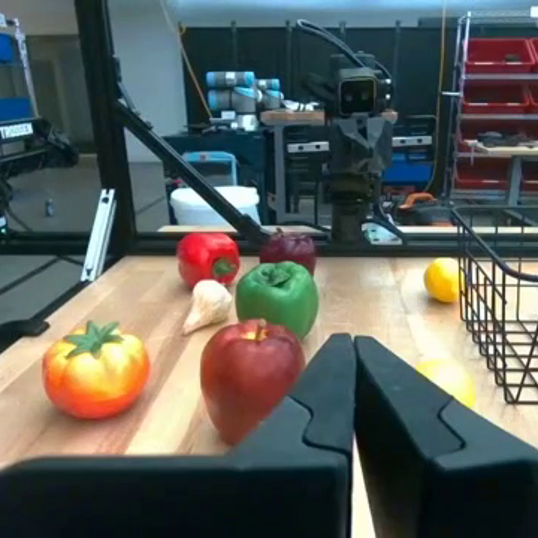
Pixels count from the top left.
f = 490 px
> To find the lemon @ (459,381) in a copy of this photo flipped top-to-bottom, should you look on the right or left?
Right.
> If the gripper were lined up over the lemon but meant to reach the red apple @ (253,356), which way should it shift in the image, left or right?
Left.
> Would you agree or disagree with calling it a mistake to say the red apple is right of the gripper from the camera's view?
Agree.
